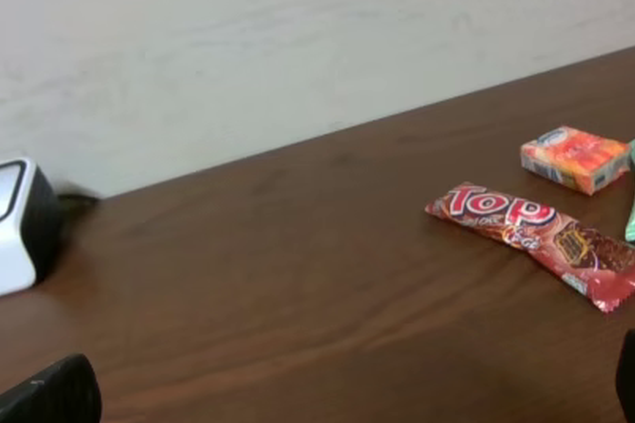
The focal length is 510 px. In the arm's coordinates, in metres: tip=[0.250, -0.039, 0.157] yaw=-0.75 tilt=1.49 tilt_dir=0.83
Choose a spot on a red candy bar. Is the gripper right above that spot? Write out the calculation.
Red candy bar: at (605, 267)
Where the gripper would land: below the image
Error right in the image ≈ 0.135 m
Error up in the image ≈ 0.188 m
Image right, in the arm's axes = (cos(yaw), sin(yaw)) = (cos(-0.75), sin(-0.75)) = (0.732, -0.682)
Image up, in the arm's axes = (-sin(yaw), cos(yaw)) = (0.682, 0.732)
Move = error right × image right + error up × image up = 0.135 × (0.732, -0.682) + 0.188 × (0.682, 0.732) = (0.227, 0.046) m
New position = tip + move = (0.250, -0.039) + (0.227, 0.046) = (0.477, 0.007) m
Length of the move = √(0.227² + 0.046²) = 0.232 m
Lined up (within 0.02 m)? 0.232 ≥ 0.02, so no
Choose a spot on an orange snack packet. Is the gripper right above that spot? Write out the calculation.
Orange snack packet: at (574, 157)
Where the gripper would land: below the image
Error right in the image ≈ 0.162 m
Error up in the image ≈ 0.311 m
Image right, in the arm's axes = (cos(yaw), sin(yaw)) = (cos(-0.75), sin(-0.75)) = (0.732, -0.682)
Image up, in the arm's axes = (-sin(yaw), cos(yaw)) = (0.682, 0.732)
Move = error right × image right + error up × image up = 0.162 × (0.732, -0.682) + 0.311 × (0.682, 0.732) = (0.331, 0.117) m
New position = tip + move = (0.250, -0.039) + (0.331, 0.117) = (0.581, 0.078) m
Length of the move = √(0.331² + 0.117²) = 0.351 m
Lined up (within 0.02 m)? 0.351 ≥ 0.02, so no
